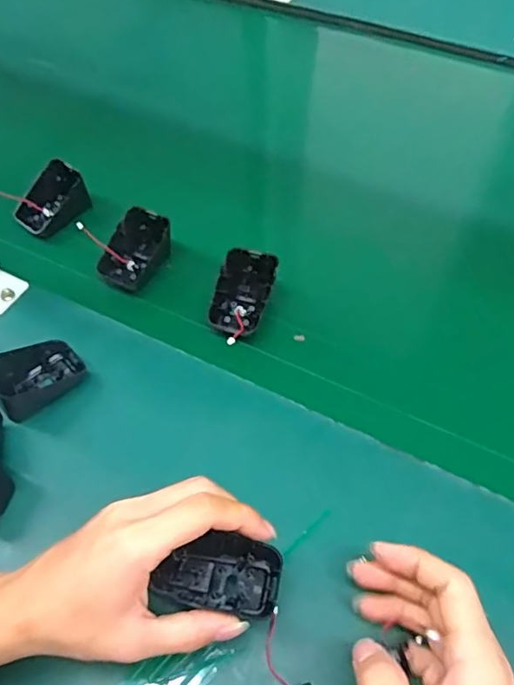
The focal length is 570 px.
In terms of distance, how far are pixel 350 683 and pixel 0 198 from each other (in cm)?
51.4

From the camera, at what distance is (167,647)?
270mm

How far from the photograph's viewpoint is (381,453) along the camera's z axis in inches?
16.30

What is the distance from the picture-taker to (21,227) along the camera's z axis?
56.1cm

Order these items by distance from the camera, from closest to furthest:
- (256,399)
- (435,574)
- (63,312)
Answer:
(435,574)
(256,399)
(63,312)

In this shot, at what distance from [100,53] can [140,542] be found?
27.14 inches

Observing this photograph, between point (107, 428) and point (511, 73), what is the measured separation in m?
0.603

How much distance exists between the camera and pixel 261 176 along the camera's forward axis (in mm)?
749

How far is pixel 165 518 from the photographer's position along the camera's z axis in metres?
0.280

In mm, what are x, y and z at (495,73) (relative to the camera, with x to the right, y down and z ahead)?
(264, -290, 709)

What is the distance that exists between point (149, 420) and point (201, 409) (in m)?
0.042

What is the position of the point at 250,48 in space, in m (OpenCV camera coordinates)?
(-0.013, -0.361, 0.788)

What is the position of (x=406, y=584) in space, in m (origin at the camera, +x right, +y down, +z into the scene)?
(0.084, 0.140, 0.311)

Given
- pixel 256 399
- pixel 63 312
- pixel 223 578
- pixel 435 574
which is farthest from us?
pixel 63 312

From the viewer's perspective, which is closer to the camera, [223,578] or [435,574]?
[435,574]

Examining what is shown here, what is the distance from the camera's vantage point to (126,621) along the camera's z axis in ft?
0.865

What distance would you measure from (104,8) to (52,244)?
417 mm

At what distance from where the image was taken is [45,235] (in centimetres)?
55.9

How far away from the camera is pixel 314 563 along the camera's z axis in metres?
0.359

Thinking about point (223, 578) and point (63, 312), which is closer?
point (223, 578)

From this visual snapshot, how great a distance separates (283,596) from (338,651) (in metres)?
0.046

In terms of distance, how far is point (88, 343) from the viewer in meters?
0.471
